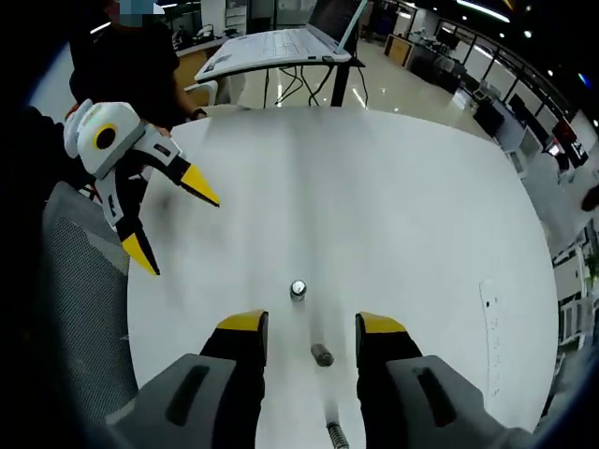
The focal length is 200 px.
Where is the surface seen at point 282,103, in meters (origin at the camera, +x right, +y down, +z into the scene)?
(-0.253, -1.278, 1.722)

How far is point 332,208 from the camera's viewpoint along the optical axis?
0.276 m

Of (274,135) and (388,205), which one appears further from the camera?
(274,135)

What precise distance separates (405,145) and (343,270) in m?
0.311

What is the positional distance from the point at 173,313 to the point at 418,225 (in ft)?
1.223

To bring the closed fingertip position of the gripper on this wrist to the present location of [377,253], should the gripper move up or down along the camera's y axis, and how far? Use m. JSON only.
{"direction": "up", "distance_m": 0.029}

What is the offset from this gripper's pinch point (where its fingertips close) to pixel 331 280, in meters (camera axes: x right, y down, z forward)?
(0.026, 0.000, 0.107)

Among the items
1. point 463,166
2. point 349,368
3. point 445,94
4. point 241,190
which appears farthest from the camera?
point 445,94

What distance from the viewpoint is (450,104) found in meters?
2.564

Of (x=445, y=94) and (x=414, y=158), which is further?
(x=445, y=94)

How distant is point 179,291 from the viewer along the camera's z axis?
20.8 cm

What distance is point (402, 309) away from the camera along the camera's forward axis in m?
0.220

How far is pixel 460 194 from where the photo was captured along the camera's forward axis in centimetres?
32.1

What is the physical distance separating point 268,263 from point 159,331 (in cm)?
18.2

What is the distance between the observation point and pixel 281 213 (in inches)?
10.47

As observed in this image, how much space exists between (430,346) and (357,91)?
272.0 centimetres

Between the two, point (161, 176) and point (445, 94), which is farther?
point (445, 94)

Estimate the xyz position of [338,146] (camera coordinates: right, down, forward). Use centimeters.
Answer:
(5.7, -14.9, 33.5)

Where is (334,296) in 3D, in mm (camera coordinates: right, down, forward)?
(33, 80, 224)

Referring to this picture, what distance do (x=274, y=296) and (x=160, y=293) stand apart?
0.160m

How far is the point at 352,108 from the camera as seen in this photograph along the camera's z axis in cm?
40.3

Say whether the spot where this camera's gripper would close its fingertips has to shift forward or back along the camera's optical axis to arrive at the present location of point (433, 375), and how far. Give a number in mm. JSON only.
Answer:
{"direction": "back", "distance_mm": 81}

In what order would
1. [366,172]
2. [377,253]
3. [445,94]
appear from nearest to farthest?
[377,253]
[366,172]
[445,94]

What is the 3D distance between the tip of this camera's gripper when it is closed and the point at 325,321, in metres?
0.098

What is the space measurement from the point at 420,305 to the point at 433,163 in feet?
0.990

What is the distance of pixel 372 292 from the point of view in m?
0.229

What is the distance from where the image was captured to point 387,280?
0.236m
